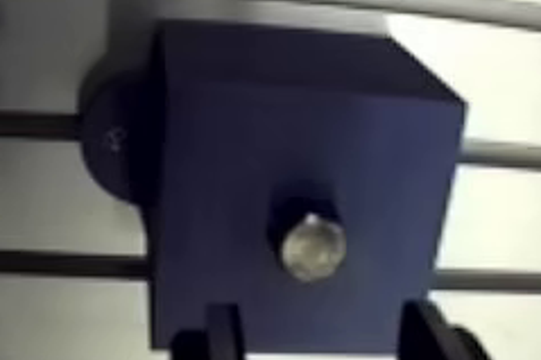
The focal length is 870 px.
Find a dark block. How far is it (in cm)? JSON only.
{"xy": [315, 118], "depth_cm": 20.3}
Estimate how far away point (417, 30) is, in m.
0.264
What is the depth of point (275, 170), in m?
0.209
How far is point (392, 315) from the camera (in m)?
0.228
